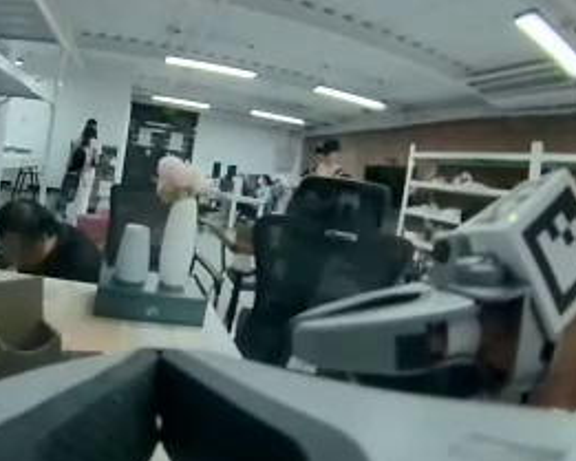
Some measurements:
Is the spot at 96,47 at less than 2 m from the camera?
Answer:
no
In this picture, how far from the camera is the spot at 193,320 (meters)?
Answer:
0.714
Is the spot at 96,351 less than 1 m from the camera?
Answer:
yes
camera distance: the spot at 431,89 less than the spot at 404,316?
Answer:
no
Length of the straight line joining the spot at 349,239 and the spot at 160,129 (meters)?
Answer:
4.145
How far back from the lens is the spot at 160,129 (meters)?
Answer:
4.411
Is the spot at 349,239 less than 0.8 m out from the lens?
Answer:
no
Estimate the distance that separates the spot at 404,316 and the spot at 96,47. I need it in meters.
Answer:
4.974
